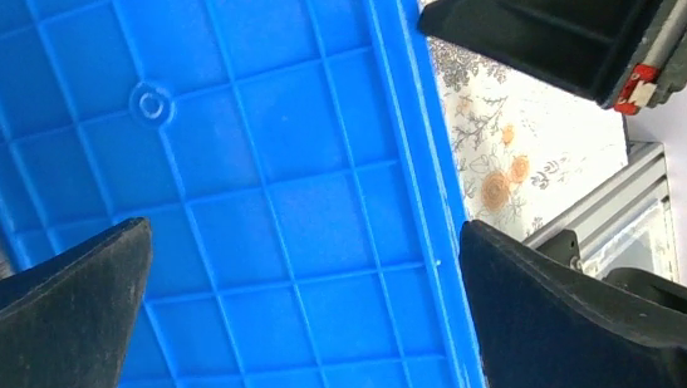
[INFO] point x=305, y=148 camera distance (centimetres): 19.3
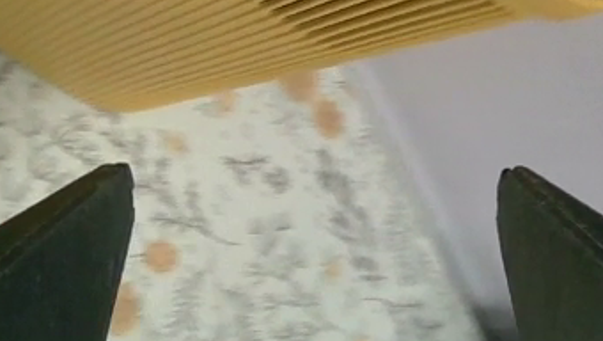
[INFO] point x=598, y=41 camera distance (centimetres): 44.9
